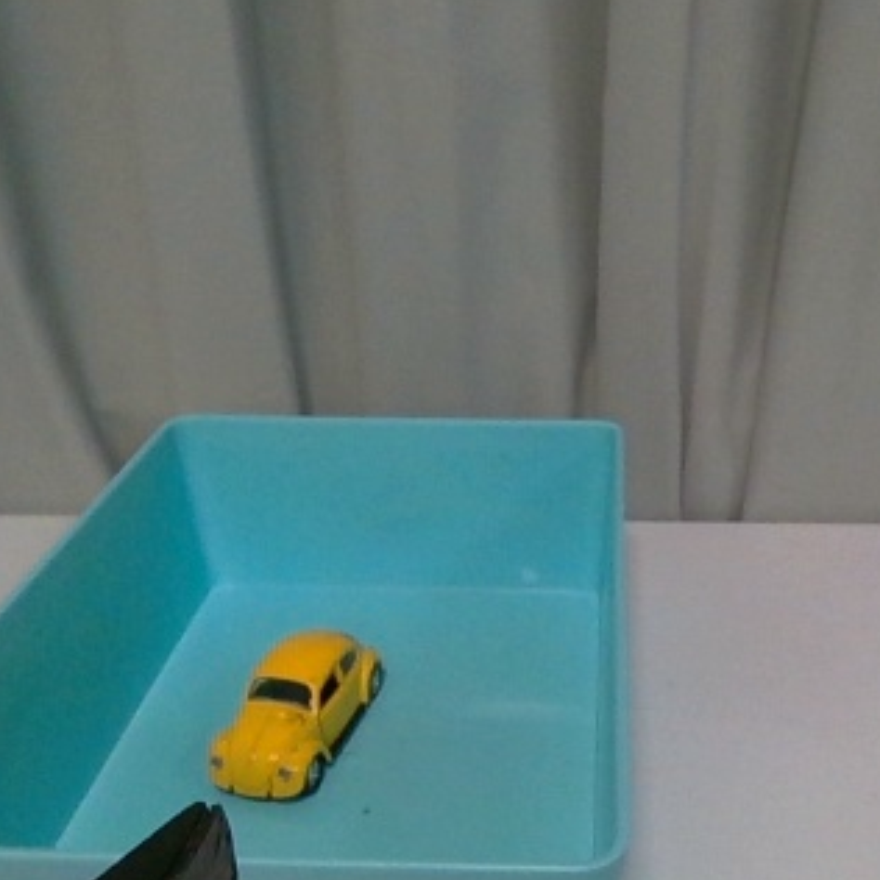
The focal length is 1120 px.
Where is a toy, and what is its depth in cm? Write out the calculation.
Pixel: (316, 680)
Edge pixels: (245, 794), (345, 637)
Size in the image = √((345 - 245)² + (794 - 637)²) = 186 px
Real size ≈ 8.2 cm
Depth = focal length × real size / size in the image = 1120 × 8.2 / 186 = 49.4 cm
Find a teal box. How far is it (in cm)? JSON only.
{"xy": [179, 588], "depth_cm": 57.5}
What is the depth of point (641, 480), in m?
0.659
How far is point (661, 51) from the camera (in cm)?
52.7
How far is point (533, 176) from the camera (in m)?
0.569
